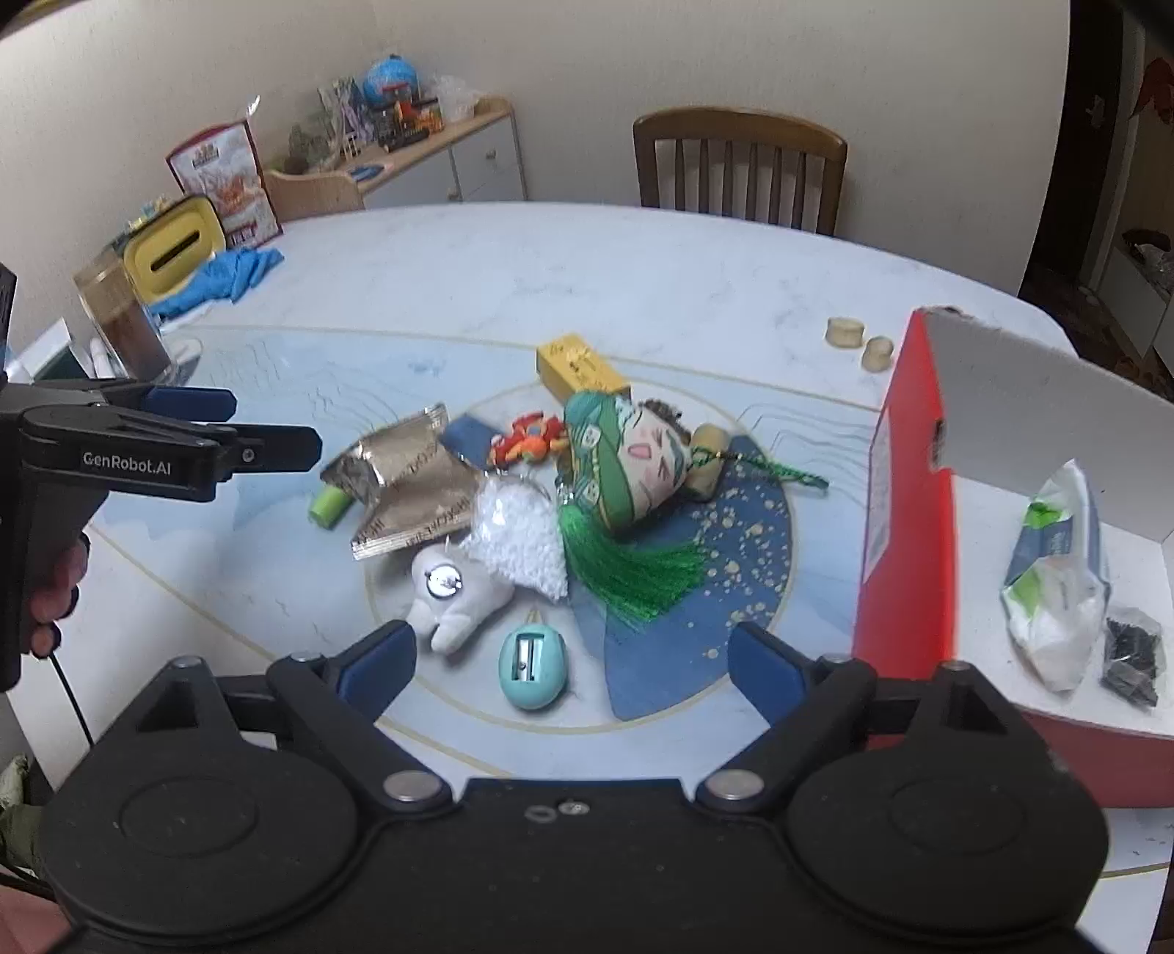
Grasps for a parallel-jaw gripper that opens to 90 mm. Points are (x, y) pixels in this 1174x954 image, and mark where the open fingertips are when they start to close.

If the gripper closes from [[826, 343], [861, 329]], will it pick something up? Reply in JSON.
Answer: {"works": true}

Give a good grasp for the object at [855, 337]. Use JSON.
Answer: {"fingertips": [[815, 330], [870, 338]]}

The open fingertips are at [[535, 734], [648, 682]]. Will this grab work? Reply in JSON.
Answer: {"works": false, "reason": "misses"}

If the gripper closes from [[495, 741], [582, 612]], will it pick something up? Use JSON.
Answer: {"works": true}

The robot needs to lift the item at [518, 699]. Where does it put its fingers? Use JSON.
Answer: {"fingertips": [[482, 696], [591, 647]]}

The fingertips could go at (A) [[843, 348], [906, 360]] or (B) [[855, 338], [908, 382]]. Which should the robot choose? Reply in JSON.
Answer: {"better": "A", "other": "blocked"}

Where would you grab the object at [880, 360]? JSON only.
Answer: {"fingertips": [[845, 369], [901, 345]]}

